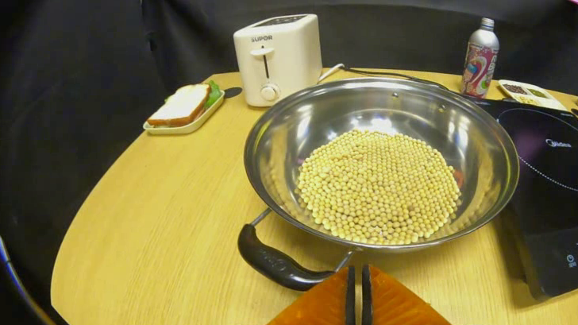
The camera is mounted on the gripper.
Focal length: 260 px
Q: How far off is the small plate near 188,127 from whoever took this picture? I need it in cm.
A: approximately 40.1 cm
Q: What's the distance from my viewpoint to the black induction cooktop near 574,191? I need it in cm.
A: approximately 12.8 cm
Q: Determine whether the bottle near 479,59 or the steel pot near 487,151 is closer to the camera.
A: the steel pot
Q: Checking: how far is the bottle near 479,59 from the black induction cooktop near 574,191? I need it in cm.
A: approximately 32.2 cm
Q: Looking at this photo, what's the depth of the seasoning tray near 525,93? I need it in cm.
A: approximately 33.8 cm
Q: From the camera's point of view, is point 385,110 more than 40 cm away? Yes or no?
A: no
